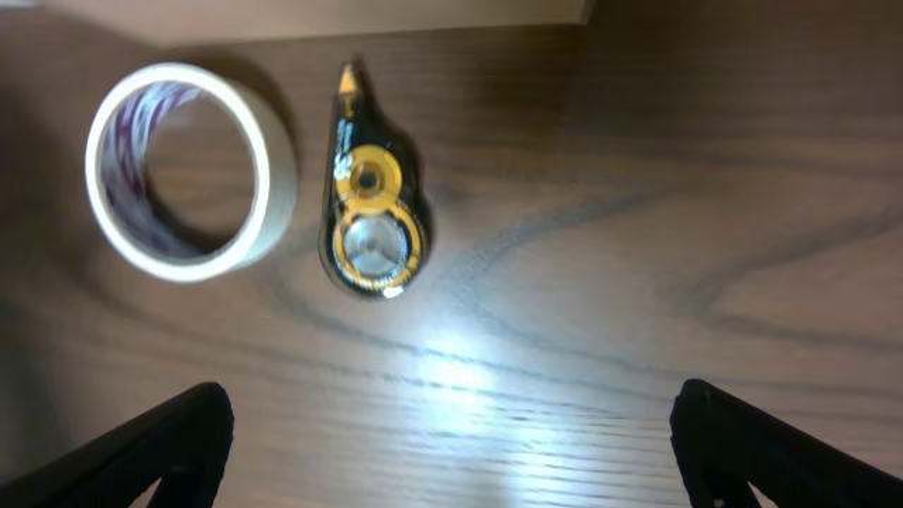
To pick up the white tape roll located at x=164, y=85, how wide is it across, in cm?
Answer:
8.9 cm
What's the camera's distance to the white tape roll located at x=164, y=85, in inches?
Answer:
7.7 in
